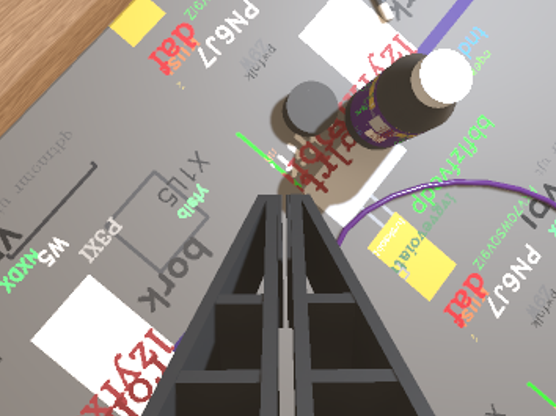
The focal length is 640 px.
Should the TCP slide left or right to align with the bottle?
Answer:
right
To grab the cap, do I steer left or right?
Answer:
right
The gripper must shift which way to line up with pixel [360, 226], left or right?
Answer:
right
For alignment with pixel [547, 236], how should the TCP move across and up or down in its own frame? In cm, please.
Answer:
right: 19.8; down: 21.6
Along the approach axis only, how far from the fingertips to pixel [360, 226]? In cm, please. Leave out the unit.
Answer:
26.5
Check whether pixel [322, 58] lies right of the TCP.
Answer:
Yes
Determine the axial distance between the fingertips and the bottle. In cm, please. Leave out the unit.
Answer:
23.4
